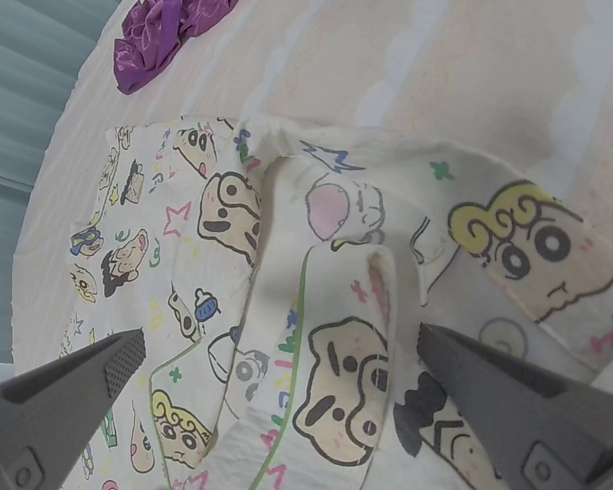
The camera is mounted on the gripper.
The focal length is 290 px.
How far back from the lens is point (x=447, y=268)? 9.3 cm.
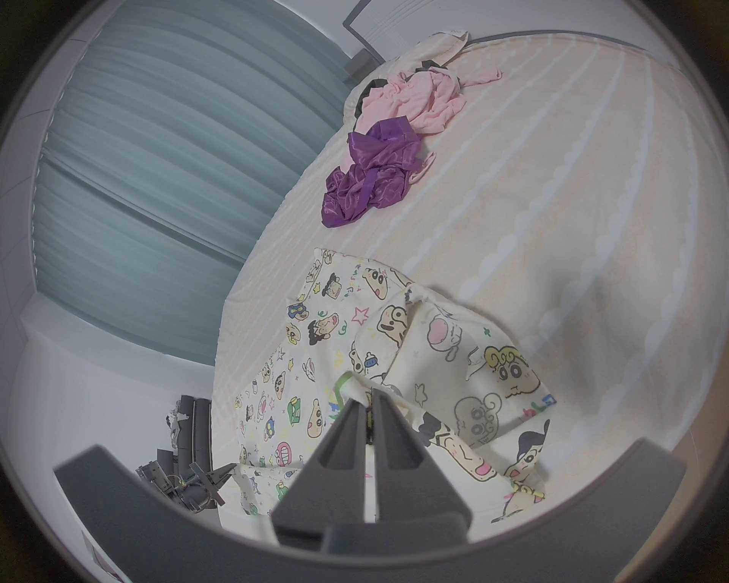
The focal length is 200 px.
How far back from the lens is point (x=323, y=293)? 34.1 cm.
